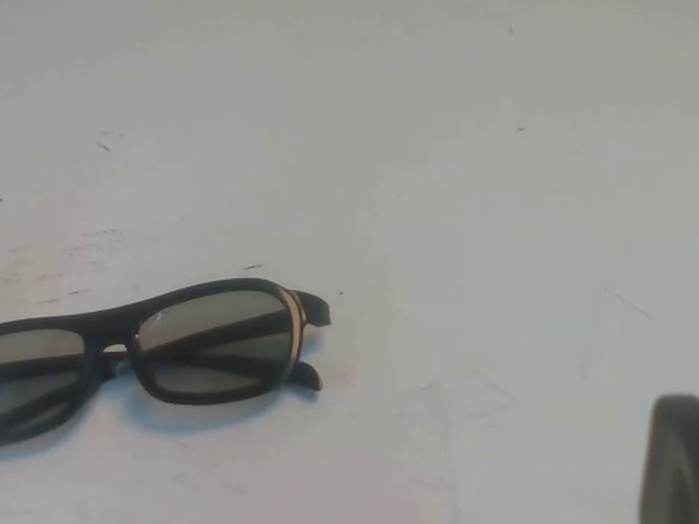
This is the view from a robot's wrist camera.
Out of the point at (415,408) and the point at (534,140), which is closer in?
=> point at (415,408)
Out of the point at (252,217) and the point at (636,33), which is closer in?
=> point at (252,217)
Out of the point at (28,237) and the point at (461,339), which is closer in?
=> point at (461,339)
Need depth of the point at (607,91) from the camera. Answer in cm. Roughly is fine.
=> 47
